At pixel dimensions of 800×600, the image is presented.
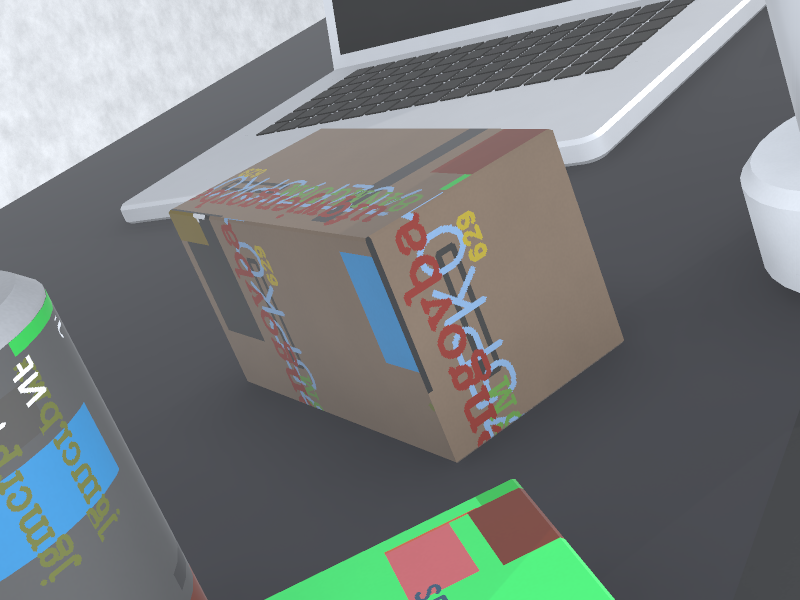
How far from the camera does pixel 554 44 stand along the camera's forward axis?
0.708m

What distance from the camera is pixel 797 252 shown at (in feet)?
1.128

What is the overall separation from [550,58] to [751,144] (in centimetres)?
21.6

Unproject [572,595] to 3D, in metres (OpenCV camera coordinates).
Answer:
(0.032, 0.054, 0.227)

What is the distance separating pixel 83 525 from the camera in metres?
0.237

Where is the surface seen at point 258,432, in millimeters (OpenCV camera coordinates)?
(-47, 44, 412)

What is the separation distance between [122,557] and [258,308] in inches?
6.69

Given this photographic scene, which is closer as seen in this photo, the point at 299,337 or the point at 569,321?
the point at 569,321

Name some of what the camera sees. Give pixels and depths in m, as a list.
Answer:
- laptop (479, 76): 0.705 m

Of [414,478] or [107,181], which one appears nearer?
[414,478]

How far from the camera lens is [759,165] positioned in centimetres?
36.4

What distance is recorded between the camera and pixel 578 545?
0.951 feet

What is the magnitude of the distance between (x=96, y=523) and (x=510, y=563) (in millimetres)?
81

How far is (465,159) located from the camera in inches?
13.84

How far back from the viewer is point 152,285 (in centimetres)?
61.6

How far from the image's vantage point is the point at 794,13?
32.9cm

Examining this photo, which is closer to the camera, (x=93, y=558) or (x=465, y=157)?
(x=93, y=558)

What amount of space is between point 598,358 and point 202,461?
135 mm
